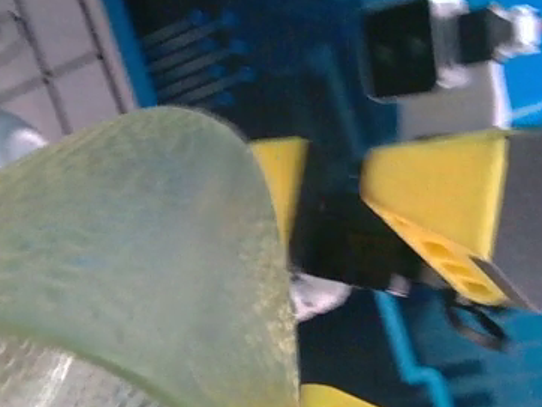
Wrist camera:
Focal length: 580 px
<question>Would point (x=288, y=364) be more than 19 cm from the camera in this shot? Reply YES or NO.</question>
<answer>NO</answer>
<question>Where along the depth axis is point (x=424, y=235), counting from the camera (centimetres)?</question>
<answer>Depth: 16.3 cm.</answer>
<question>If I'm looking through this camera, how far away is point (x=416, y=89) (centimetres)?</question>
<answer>It's about 25.1 cm away.</answer>
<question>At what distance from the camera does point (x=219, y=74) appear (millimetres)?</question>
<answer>It's about 764 mm away.</answer>
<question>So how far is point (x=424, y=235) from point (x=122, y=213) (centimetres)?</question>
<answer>I'd say 10.4 cm.</answer>
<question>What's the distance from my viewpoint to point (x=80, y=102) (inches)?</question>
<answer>The camera is 24.8 in from point (x=80, y=102).</answer>
